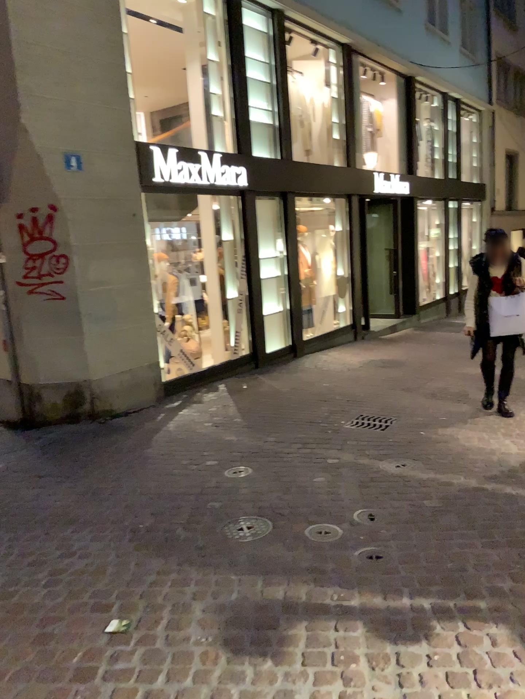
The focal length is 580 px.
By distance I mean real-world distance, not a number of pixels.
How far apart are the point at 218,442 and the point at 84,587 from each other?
88.3 inches

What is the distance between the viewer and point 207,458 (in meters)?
4.47

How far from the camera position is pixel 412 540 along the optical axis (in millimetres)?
2982

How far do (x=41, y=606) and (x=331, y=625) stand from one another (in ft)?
4.17

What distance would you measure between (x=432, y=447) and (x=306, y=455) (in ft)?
3.13

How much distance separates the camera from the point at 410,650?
2.14 meters

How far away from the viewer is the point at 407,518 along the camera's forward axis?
127 inches

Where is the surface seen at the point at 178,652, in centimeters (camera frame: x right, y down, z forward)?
(-32, 118, 221)

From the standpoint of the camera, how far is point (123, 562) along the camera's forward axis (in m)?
2.92

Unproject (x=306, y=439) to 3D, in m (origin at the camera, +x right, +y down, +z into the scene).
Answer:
(0.37, 0.82, 4.86)

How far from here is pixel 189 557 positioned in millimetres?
2947

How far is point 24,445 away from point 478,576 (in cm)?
379

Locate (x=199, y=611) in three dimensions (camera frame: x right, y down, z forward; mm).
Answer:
(-261, 1145, 2467)

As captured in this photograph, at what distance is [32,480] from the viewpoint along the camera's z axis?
4121 millimetres

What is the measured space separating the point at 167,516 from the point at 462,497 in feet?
5.76

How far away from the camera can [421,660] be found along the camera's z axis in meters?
2.08

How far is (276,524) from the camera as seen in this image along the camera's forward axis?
3.28 metres
